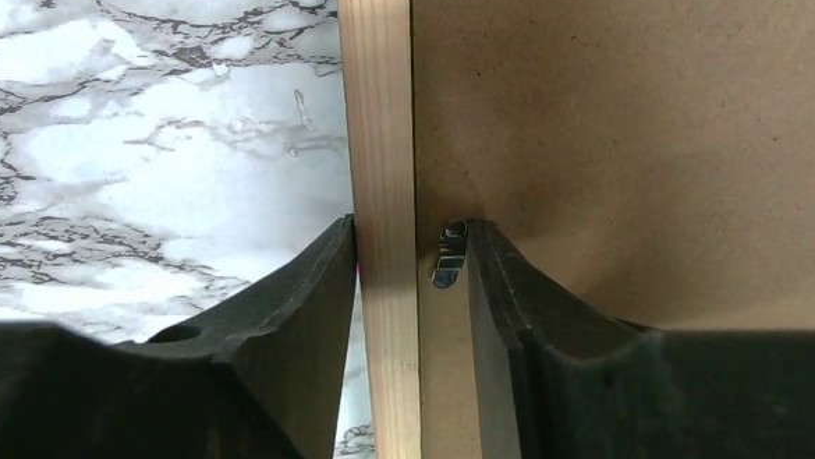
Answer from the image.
aligned with the marble within 0.027 metres? no
The distance from the gripper fingertips to the small metal clip is what? Use m. Leave out the unit. 0.010
From the tips of the fingers, how far forward along the approach axis is the marble? Use m. Leave out the unit. 0.012
